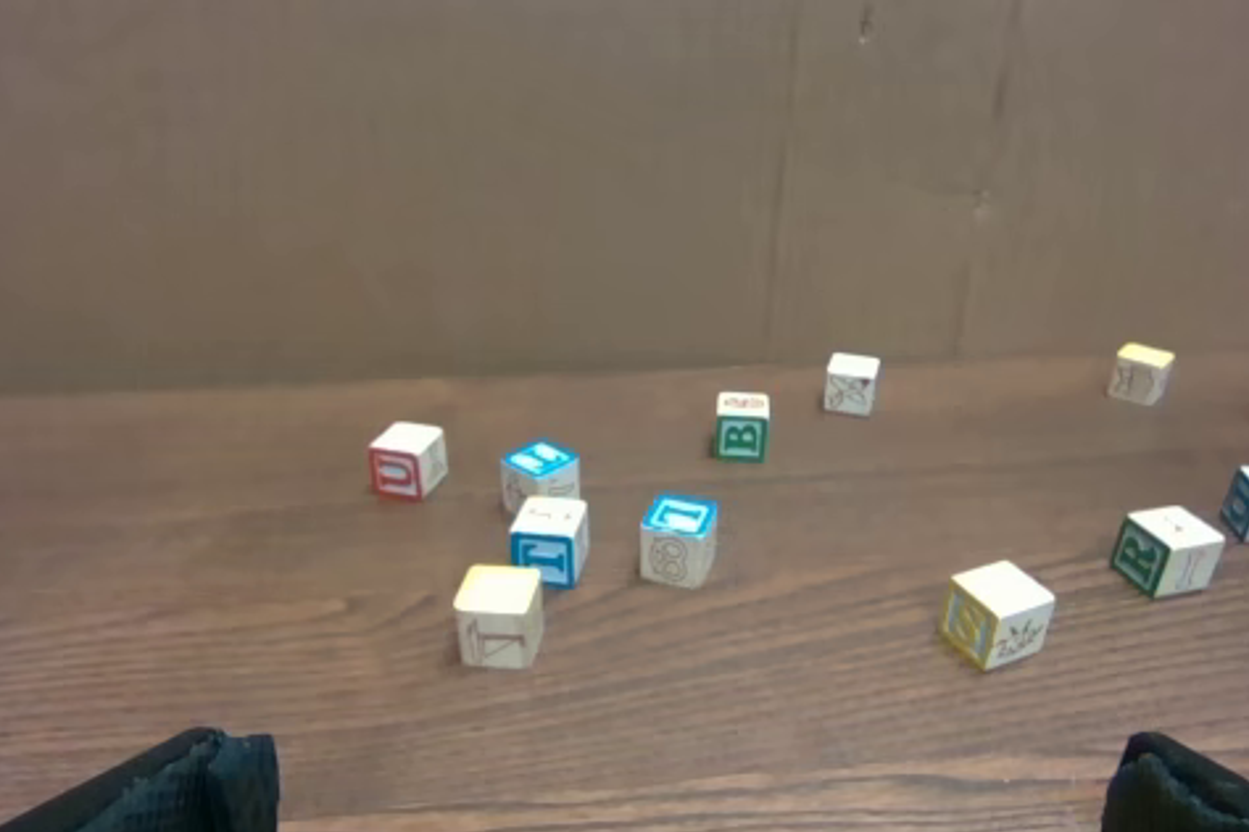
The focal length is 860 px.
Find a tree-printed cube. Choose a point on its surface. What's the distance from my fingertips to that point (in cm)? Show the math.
Where the fingertips would meet: at (647, 778), depth ≈ 9.5 cm
Tree-printed cube: at (1165, 554), depth ≈ 38.5 cm
Ahead = object depth − fingertip depth = 38.5 − 9.5 = 29.0 cm
Right of the fingertips ≈ 23.2 cm
Down from the fingertips ≈ 0.2 cm
Straight-line distance = √(ahead² + right² + down²) = √(29.0² + 23.2² + 0.2²) = 37.1 cm
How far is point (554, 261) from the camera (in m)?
0.60
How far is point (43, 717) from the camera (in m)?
0.33
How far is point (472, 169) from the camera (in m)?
0.57
